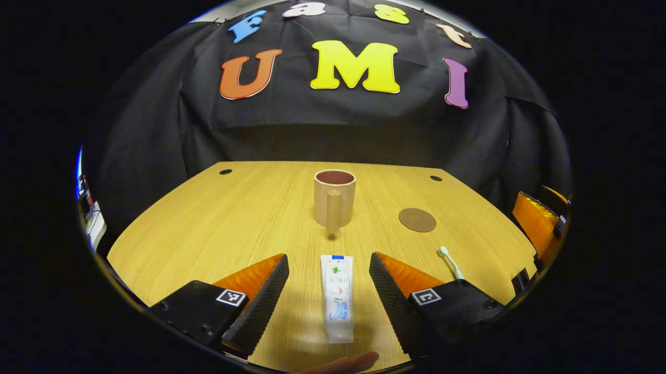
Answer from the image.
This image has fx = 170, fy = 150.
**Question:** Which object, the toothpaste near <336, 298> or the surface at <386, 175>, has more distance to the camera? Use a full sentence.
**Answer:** Of the two, the toothpaste near <336, 298> and the surface at <386, 175>, the farther is the surface at <386, 175>.

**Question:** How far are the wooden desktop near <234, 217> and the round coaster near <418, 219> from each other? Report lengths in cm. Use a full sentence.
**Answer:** Going straight from the wooden desktop near <234, 217> to the round coaster near <418, 219> covers 39.1 centimeters.

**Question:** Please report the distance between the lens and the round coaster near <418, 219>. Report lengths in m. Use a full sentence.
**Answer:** The camera is separated from the round coaster near <418, 219> by 0.321 meters.

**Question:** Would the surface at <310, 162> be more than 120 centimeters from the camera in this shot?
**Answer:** No

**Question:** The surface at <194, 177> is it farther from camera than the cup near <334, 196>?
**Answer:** Yes

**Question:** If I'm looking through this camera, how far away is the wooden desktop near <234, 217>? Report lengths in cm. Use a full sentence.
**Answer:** Looking through the camera, the wooden desktop near <234, 217> is about 30.2 centimeters away.

